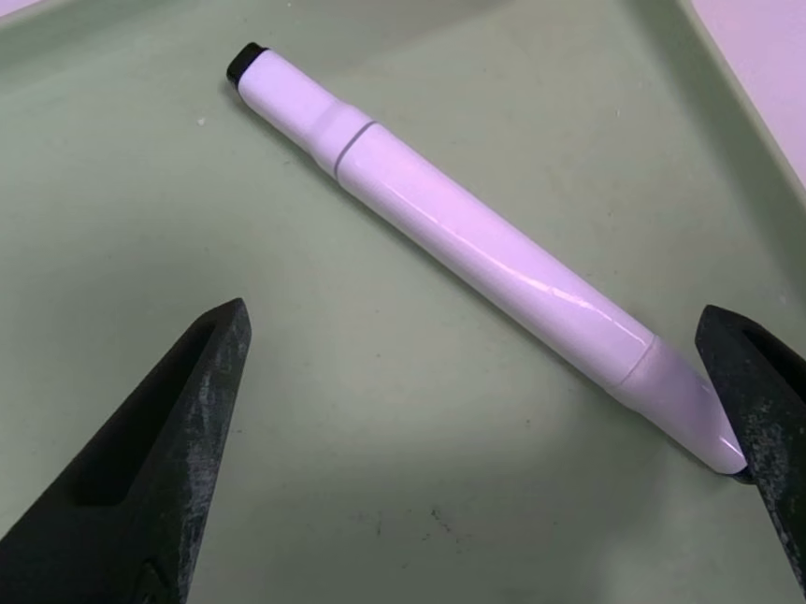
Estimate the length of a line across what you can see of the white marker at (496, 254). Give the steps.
True size ≈ 1.6 cm
Endpoints: (472, 286), (516, 229)
Size in the image = √((516 − 472)² + (286 − 229)²) = 72 px
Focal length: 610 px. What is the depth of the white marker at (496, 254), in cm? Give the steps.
Distance from the camera = focal length × true size ÷ size in the image = 610 × 1.6 ÷ 72 = 13.6 cm
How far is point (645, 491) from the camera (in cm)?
13.8
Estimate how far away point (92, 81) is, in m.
0.155
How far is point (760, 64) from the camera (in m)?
0.158
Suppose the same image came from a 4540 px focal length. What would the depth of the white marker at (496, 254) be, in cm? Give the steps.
Distance from the camera = focal length × true size ÷ size in the image = 4540 × 1.6 ÷ 72 = 100.9 cm
